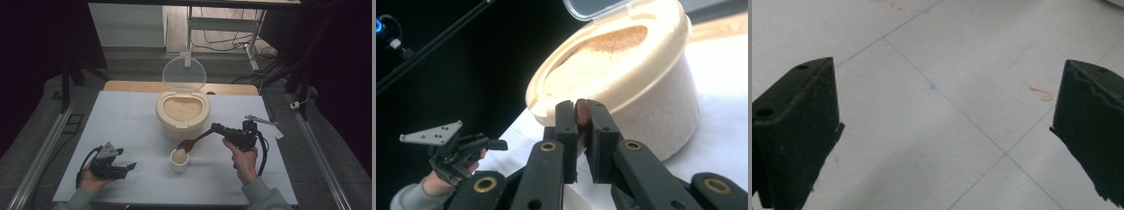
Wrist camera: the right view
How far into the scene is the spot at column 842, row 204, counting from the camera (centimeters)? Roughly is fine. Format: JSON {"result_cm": 13}
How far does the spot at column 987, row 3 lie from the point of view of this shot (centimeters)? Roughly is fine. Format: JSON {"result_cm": 20}
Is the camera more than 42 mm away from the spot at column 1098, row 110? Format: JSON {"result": true}
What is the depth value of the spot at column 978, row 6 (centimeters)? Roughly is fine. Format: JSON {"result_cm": 19}
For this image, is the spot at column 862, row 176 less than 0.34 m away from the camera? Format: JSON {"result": true}
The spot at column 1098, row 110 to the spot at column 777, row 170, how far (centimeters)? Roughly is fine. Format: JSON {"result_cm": 8}
